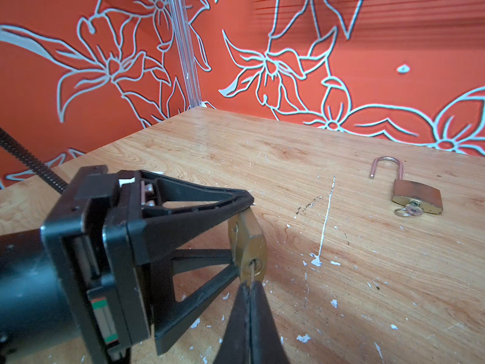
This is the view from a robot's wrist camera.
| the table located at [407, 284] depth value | 20.9 centimeters |
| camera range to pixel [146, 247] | 9.5 centimeters |
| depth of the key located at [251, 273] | 13.3 centimeters |
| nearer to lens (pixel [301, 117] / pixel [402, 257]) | Pixel [402, 257] |
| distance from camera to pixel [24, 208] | 36.1 centimeters |
